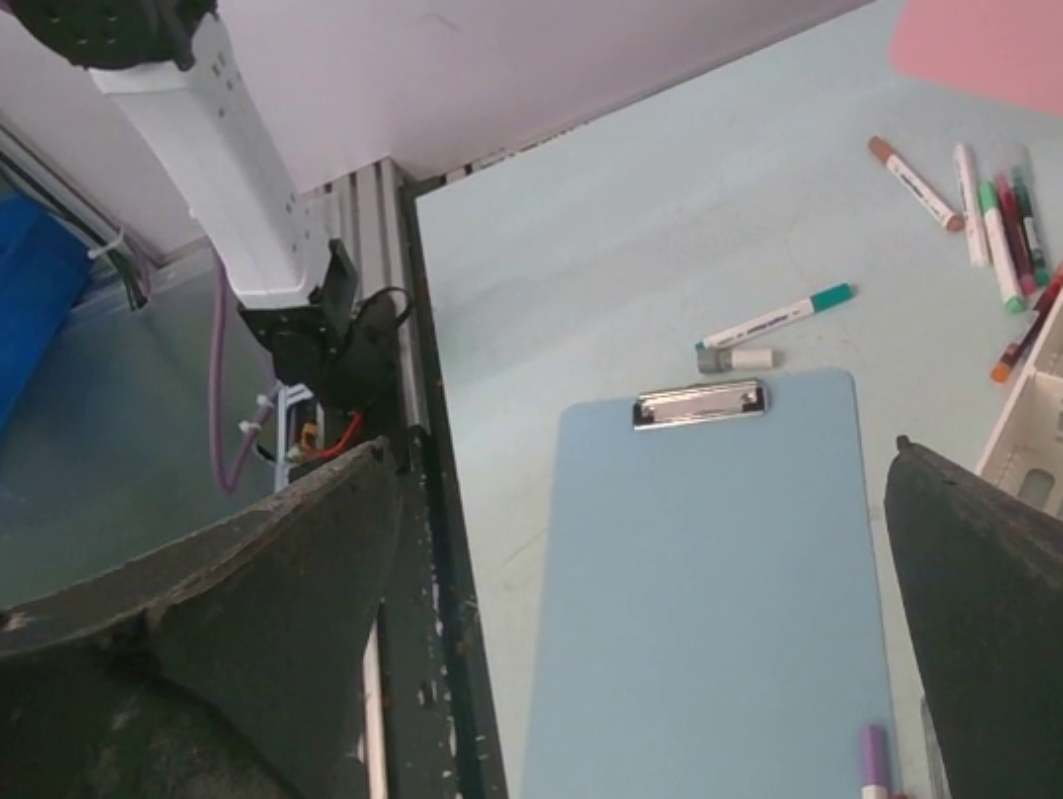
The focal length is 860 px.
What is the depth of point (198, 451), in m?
0.738
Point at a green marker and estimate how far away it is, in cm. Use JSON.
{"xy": [988, 192], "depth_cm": 64.9}
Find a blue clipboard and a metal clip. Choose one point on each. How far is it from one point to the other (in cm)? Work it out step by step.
Blue clipboard: at (708, 679), depth ≈ 50.7 cm
Metal clip: at (732, 400), depth ≈ 60.9 cm
Difference across the image ≈ 16.3 cm
Depth difference = 60.9 - 50.7 = 10.2 cm
Total distance = √(difference across the image² + depth difference²) = √(16.3² + 10.2²) = 19.2 cm
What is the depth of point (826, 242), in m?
0.677
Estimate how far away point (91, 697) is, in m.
0.066
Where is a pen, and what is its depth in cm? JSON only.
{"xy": [884, 153], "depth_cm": 70.6}
